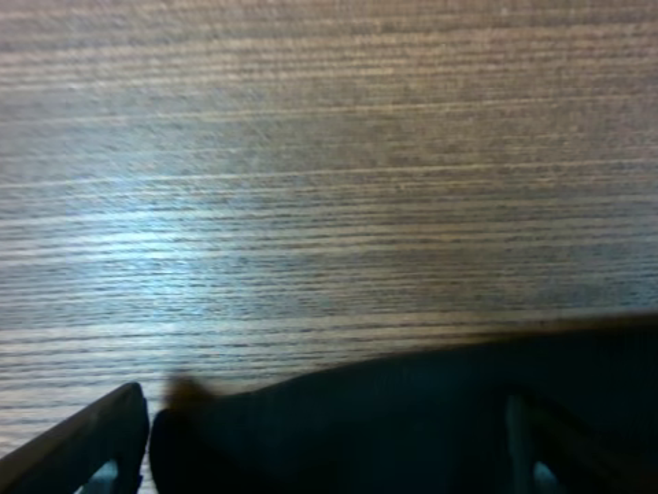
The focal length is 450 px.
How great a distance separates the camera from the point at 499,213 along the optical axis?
10.7 cm

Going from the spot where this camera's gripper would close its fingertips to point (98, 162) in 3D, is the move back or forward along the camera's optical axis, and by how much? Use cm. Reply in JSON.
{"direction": "forward", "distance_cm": 1.7}

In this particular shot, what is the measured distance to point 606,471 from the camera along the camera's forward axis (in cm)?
6.2

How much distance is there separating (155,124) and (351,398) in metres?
0.08

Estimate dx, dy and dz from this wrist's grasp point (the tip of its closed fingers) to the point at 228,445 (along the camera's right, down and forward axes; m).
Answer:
(-0.023, 0.012, 0.008)

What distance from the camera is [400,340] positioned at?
0.10 metres

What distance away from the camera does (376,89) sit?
11.1 centimetres

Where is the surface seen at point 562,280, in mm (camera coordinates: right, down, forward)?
(55, 8, 105)

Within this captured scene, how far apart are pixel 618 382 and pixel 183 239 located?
10.9 cm

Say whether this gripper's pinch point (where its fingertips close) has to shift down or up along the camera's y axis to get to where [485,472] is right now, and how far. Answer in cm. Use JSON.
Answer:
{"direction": "down", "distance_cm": 1.8}

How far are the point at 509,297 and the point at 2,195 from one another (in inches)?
5.09

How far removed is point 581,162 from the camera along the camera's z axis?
107 mm

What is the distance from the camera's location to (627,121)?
107 mm

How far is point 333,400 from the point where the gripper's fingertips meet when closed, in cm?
0.8

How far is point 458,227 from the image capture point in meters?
0.11

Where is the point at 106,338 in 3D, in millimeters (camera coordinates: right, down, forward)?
(-55, 22, 109)

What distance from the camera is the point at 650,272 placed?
0.341 feet

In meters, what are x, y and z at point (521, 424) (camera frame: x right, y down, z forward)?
(0.038, 0.035, 0.088)

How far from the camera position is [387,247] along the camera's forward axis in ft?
0.35

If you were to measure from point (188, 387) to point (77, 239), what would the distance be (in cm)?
4.6

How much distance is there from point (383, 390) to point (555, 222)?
5.7 centimetres
